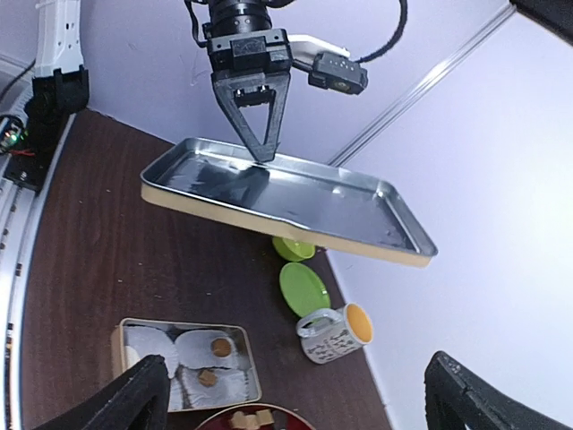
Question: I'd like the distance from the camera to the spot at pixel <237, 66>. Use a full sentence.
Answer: The spot at pixel <237, 66> has a depth from the camera of 22.2 centimeters.

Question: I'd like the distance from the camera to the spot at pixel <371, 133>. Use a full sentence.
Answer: The spot at pixel <371, 133> has a depth from the camera of 88.7 centimeters.

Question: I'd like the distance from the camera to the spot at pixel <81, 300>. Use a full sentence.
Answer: The spot at pixel <81, 300> has a depth from the camera of 31.8 centimeters.

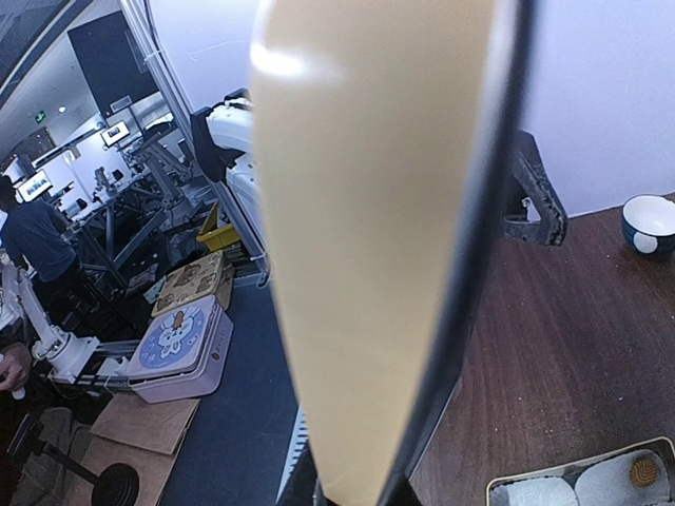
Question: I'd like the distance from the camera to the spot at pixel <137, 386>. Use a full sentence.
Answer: The spot at pixel <137, 386> has a depth from the camera of 54.3 centimeters.

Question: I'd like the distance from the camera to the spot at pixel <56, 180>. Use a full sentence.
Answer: The spot at pixel <56, 180> has a depth from the camera of 275.5 centimeters.

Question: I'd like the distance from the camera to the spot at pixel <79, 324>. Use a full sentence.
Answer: The spot at pixel <79, 324> has a depth from the camera of 264.7 centimeters.

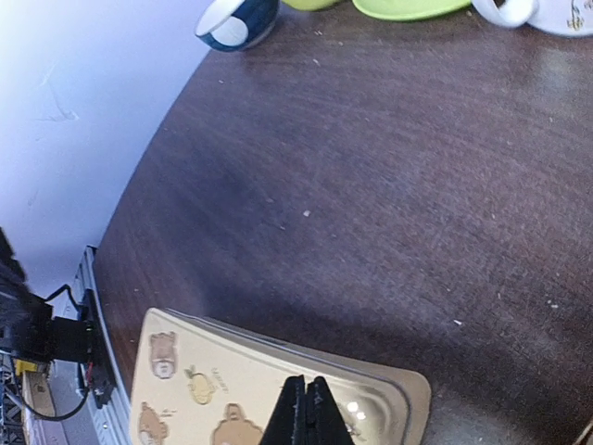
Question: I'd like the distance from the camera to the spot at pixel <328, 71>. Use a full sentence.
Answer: The spot at pixel <328, 71> has a depth from the camera of 25.0 centimeters.

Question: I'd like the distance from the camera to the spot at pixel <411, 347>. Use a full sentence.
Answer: The spot at pixel <411, 347> has a depth from the camera of 14.4 centimeters.

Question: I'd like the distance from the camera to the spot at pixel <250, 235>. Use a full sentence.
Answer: The spot at pixel <250, 235> has a depth from the camera of 24.0 centimeters.

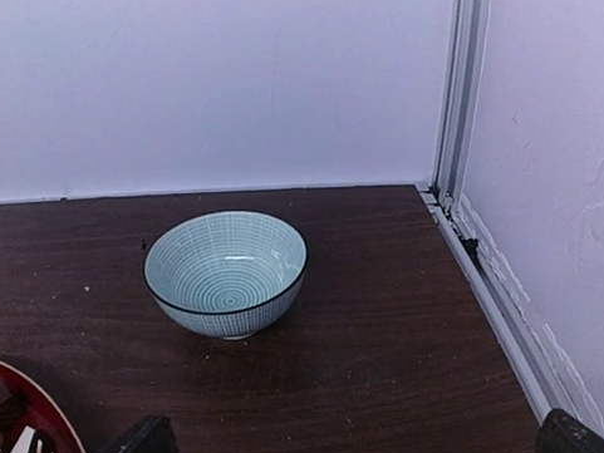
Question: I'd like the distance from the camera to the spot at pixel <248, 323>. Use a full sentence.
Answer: The spot at pixel <248, 323> has a depth from the camera of 24.9 centimeters.

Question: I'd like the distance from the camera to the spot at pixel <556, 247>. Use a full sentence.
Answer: The spot at pixel <556, 247> has a depth from the camera of 30.4 centimeters.

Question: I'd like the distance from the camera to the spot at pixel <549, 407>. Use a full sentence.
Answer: The spot at pixel <549, 407> has a depth from the camera of 25.3 centimeters.

